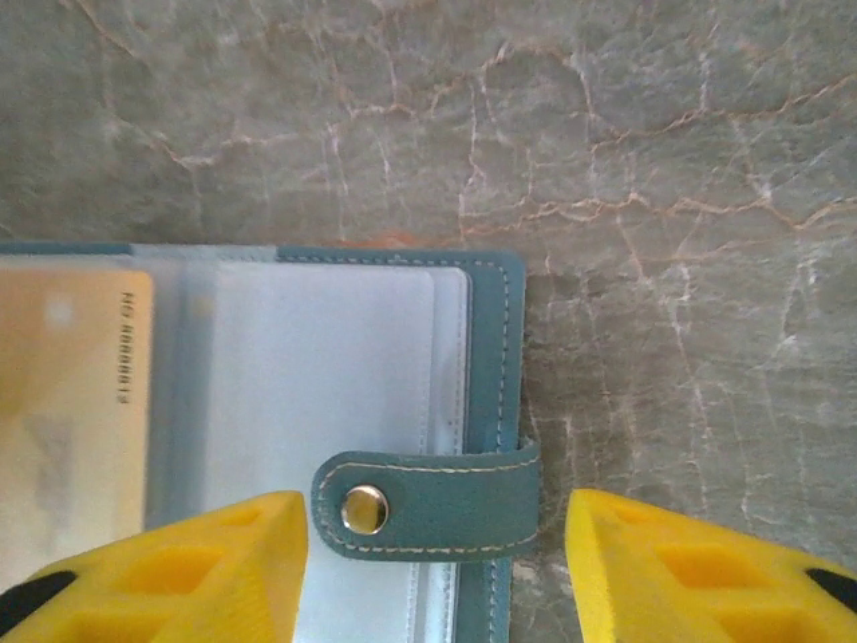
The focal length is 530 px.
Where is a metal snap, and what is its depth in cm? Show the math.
Position in the image: (364, 508)
Endpoints: (357, 533), (373, 486)
Size in the image = √((373 - 357)² + (533 - 486)²) = 50 px
Real size ≈ 1.0 cm
Distance from the camera = focal length · real size / size in the image = 530 · 1.0 / 50 = 10.6 cm
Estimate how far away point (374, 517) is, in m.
0.10
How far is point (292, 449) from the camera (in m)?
0.12
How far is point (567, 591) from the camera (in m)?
0.12
